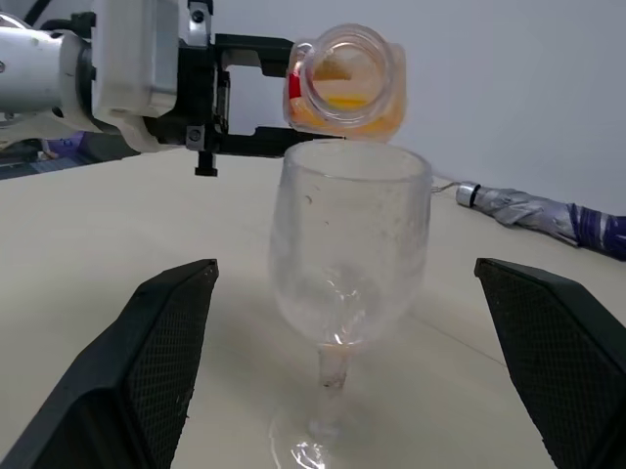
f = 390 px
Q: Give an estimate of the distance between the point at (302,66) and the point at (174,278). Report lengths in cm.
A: 13.2 cm
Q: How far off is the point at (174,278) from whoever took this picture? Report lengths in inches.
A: 3.2 in
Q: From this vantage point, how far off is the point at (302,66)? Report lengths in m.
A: 0.177 m
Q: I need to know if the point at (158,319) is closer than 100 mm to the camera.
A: yep
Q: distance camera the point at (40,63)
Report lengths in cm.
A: 19.4 cm
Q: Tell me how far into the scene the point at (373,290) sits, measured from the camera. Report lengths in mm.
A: 163 mm
